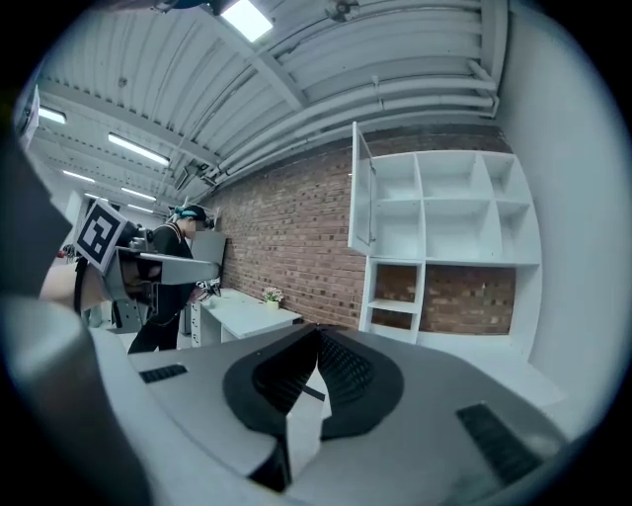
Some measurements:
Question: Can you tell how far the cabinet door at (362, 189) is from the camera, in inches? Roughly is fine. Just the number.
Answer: 25

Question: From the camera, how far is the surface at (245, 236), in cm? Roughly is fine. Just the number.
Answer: 188

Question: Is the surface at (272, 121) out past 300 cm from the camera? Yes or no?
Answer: no

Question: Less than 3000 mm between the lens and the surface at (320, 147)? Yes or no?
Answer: yes

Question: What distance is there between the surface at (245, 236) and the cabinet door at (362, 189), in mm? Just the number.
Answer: 1712

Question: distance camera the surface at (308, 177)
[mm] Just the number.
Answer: 1504

